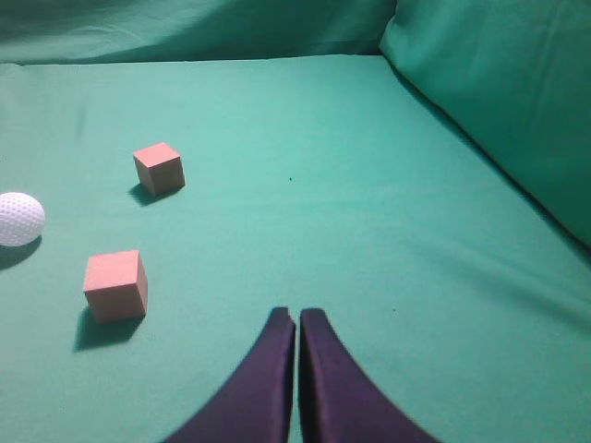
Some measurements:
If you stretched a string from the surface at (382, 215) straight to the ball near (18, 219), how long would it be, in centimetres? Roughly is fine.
27 cm or so.
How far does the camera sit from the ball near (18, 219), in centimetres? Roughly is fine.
33 cm, roughly.
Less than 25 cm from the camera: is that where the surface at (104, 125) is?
No.
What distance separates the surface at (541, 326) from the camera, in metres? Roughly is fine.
0.28 m.
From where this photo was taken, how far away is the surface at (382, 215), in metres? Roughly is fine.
The surface at (382, 215) sits about 0.37 m away.
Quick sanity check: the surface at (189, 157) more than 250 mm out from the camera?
Yes.
